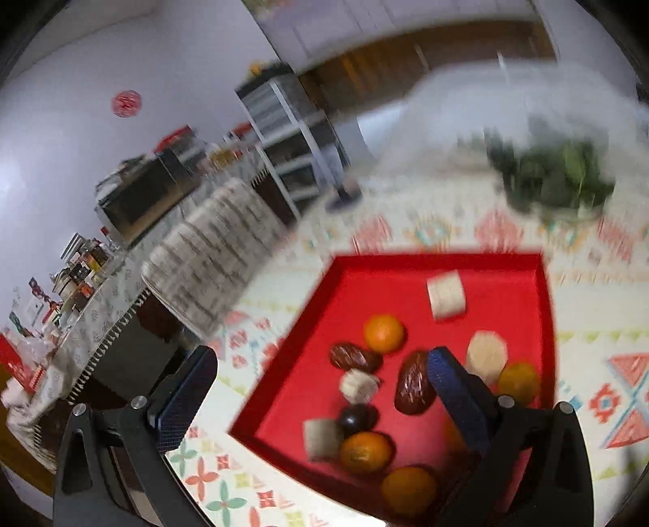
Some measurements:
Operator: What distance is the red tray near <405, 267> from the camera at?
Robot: About 258 mm from the camera.
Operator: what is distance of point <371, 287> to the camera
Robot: Around 275 mm.
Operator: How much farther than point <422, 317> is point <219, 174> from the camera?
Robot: Just about 986 mm.
